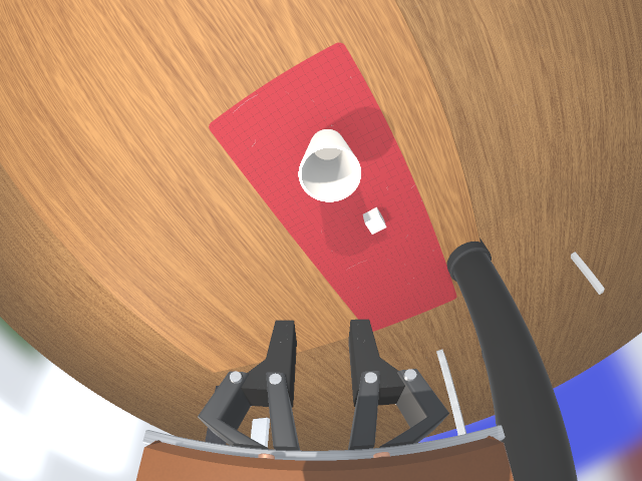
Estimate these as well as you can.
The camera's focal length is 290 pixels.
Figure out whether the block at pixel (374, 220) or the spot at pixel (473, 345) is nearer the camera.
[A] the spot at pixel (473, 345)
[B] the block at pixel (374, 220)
B
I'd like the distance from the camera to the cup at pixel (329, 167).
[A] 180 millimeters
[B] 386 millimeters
B
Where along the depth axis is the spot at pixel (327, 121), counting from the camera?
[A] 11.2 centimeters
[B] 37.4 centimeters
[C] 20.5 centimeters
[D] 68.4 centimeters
B
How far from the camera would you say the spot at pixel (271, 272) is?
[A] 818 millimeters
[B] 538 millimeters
B
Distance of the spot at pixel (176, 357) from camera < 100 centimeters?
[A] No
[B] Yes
A
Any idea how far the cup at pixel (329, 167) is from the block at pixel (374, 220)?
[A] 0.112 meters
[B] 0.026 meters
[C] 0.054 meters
A
